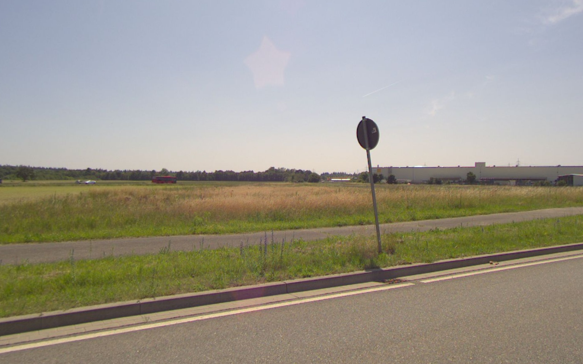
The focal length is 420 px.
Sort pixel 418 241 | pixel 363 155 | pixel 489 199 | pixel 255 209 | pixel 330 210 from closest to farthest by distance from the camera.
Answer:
pixel 363 155 < pixel 418 241 < pixel 255 209 < pixel 330 210 < pixel 489 199

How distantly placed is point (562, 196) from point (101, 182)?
104 feet

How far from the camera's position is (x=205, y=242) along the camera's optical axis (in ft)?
30.1

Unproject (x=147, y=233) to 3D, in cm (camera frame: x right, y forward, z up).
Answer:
(-375, 1071, -129)

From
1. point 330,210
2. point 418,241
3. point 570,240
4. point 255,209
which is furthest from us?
point 330,210

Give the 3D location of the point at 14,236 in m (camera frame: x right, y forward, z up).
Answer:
(-6.53, 9.55, -1.22)

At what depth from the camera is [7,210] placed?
1284cm

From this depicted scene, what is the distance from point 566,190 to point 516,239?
25725 mm

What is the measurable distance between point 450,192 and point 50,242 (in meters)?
19.5

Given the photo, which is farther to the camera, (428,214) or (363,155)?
(428,214)

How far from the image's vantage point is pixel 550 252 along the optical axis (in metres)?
8.94

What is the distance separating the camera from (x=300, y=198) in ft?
54.8

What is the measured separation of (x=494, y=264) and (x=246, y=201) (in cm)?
1014

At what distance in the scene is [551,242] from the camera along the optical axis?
9850 mm

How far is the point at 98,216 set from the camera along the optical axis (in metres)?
12.4

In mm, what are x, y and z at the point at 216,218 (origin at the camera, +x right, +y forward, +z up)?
(-2433, 13414, -1149)

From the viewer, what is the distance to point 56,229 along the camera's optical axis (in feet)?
34.8

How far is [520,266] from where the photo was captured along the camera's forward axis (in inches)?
296

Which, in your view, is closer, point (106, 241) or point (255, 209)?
point (106, 241)

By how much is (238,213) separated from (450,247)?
27.4ft

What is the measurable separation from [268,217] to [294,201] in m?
1.95

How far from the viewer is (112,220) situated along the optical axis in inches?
484

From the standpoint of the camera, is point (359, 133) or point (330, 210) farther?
point (330, 210)
